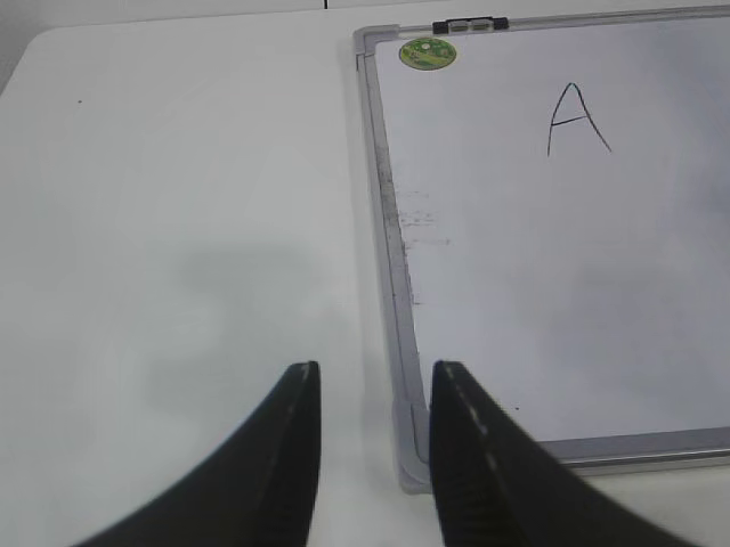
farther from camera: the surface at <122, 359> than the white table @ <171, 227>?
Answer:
No.
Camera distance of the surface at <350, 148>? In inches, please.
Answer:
19.2 in.
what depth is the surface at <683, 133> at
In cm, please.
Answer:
47.6 cm.
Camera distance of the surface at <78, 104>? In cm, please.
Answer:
53.7 cm.
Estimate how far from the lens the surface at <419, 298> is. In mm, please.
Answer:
382 mm.
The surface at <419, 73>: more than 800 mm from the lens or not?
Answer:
No.
